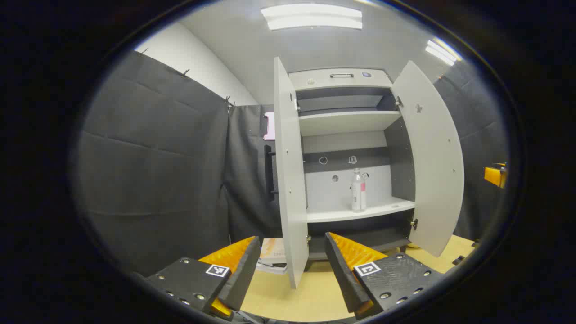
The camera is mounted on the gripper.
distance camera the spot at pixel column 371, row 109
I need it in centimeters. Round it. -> Its depth is about 72 centimetres.
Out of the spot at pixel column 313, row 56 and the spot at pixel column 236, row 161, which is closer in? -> That would be the spot at pixel column 236, row 161.
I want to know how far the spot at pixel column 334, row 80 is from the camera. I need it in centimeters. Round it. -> Somewhere near 55 centimetres.
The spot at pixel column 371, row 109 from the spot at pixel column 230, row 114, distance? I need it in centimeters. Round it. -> Roughly 124 centimetres in a straight line.
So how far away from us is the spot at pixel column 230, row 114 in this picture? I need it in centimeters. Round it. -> The depth is 128 centimetres.
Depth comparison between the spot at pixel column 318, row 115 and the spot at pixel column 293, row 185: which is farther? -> The spot at pixel column 318, row 115 lies farther out.
